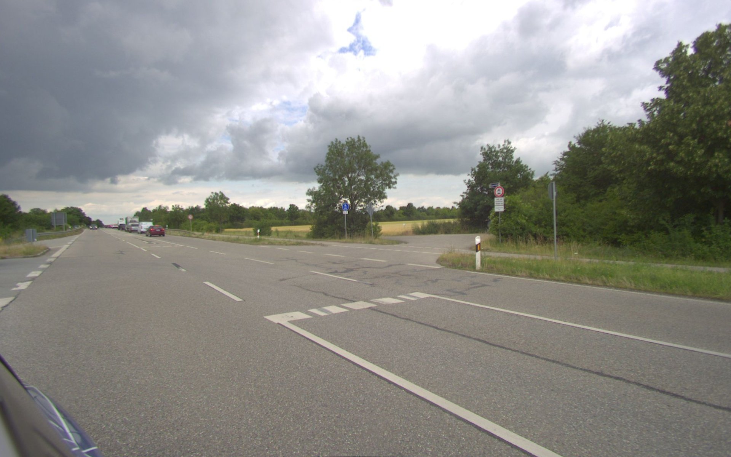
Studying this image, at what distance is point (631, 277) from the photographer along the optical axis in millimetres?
8611

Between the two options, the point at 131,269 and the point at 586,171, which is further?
the point at 586,171

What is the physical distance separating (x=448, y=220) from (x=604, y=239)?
79.1ft

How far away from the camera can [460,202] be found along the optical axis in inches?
1677

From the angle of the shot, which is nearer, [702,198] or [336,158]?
[702,198]

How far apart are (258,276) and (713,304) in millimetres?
9829

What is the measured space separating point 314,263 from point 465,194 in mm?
30581

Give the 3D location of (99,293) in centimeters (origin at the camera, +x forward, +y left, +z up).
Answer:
(844, 580, -143)

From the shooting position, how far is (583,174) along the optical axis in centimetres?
2407

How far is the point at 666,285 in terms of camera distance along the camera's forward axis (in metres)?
7.87

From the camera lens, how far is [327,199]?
32.8 meters

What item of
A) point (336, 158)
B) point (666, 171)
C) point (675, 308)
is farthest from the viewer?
point (336, 158)

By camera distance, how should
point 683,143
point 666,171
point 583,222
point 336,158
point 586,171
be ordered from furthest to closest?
point 336,158 > point 586,171 > point 583,222 > point 666,171 > point 683,143

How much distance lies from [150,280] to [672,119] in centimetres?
1754

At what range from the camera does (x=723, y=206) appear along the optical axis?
14.3m

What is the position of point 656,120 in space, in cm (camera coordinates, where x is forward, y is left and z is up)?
(1353, -1057, 368)

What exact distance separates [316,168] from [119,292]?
25.6 m

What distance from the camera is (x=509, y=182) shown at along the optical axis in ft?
124

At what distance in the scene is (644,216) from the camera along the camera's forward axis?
15.5 metres

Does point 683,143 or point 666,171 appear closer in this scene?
point 683,143

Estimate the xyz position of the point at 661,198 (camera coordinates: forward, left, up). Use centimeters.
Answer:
(1457, -1159, 105)

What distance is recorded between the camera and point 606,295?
7273mm

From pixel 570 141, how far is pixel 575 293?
25036 mm
